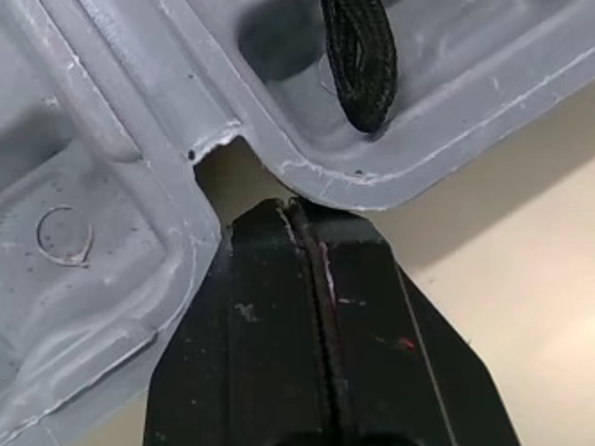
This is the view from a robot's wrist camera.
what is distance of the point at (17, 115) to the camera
9.3 cm
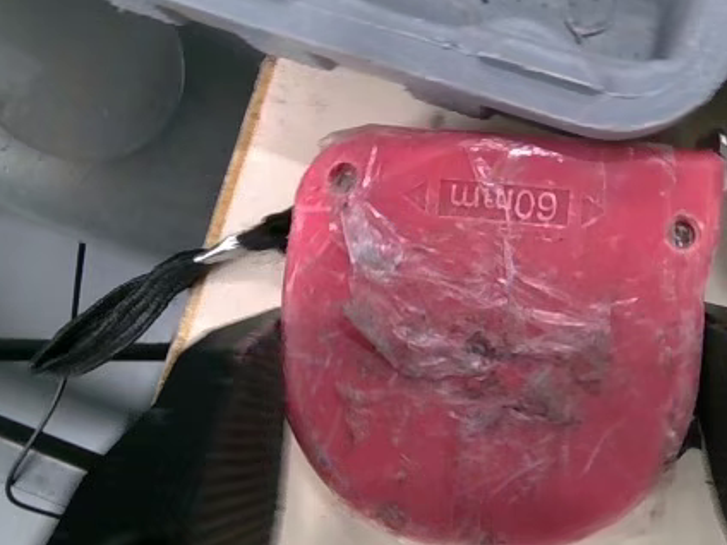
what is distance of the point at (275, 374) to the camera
8.9 cm
